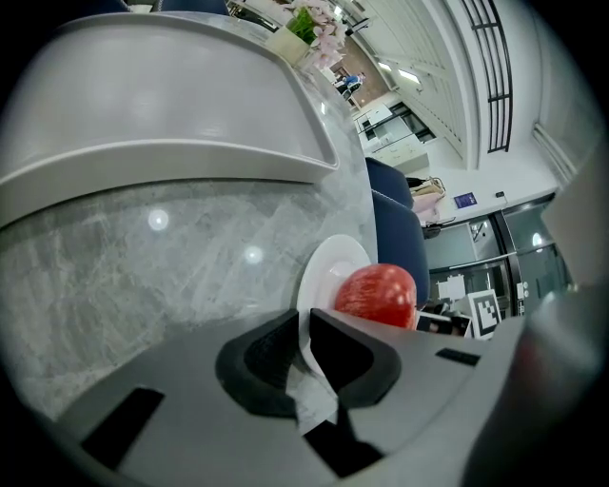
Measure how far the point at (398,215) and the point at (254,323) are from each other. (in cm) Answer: Approximately 43.1 cm.
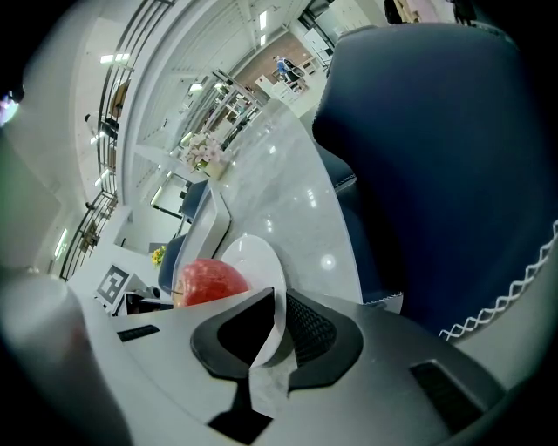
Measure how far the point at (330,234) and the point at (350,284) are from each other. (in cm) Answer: Approximately 4.4 cm.
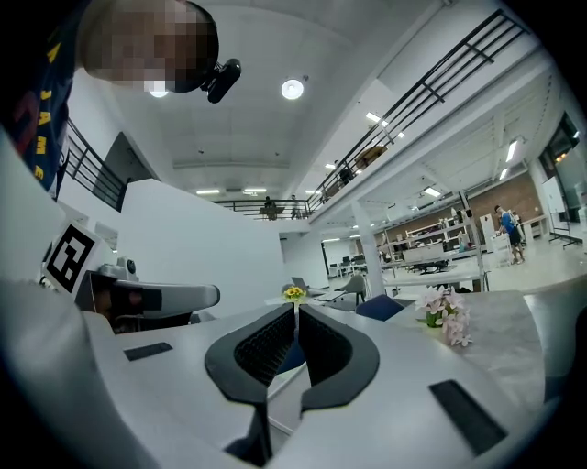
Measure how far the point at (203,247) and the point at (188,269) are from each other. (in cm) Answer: Approximately 47.1 cm.
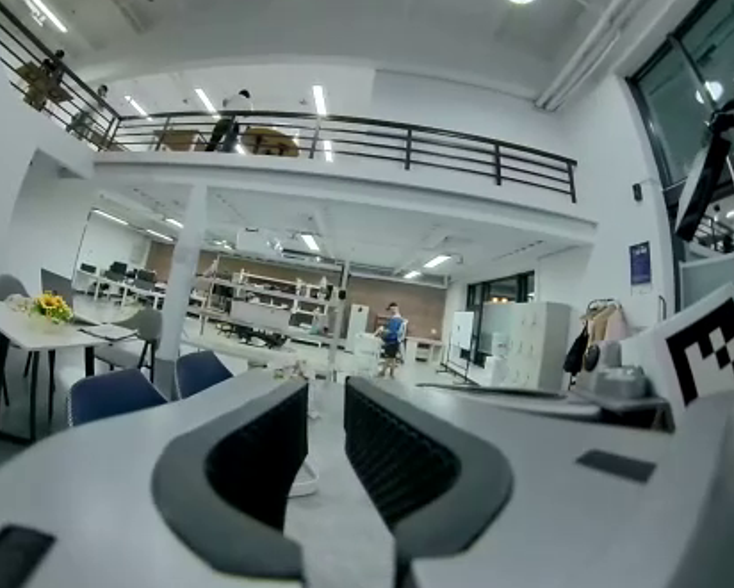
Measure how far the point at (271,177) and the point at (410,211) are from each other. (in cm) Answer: Approximately 177.8 cm.
